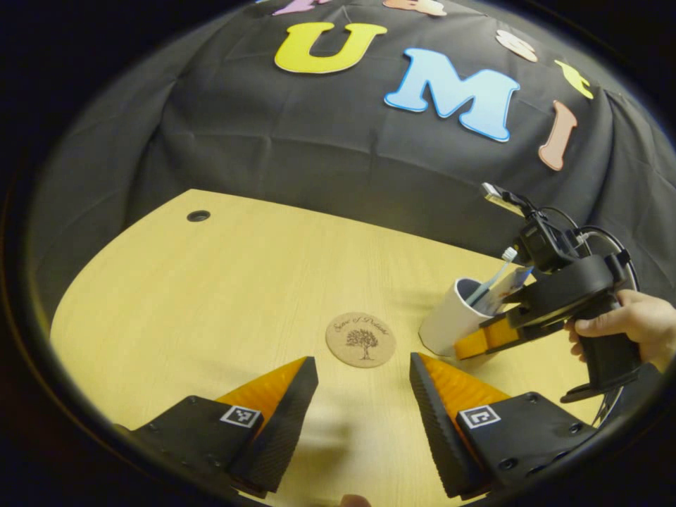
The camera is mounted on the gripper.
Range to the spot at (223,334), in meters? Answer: 0.259 meters.
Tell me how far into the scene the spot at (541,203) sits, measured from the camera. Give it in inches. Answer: 23.6 inches.
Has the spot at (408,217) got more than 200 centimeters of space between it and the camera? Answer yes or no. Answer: No.
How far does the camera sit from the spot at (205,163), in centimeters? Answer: 68.6 centimeters.
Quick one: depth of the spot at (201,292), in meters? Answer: 0.310 meters.
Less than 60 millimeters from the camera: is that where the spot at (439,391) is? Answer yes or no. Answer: No.
